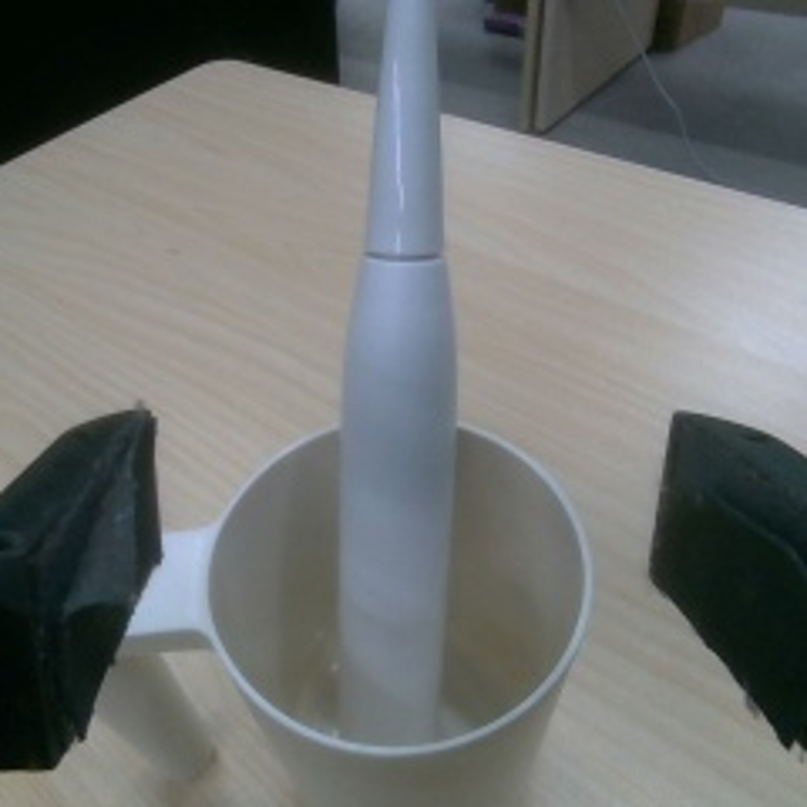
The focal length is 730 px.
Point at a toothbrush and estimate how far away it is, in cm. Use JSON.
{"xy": [401, 378], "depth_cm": 13.9}
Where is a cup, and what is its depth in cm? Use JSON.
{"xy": [243, 590], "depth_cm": 16.0}
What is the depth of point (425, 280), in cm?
13.6
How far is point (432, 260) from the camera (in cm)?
13.7
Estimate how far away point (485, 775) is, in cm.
13.3
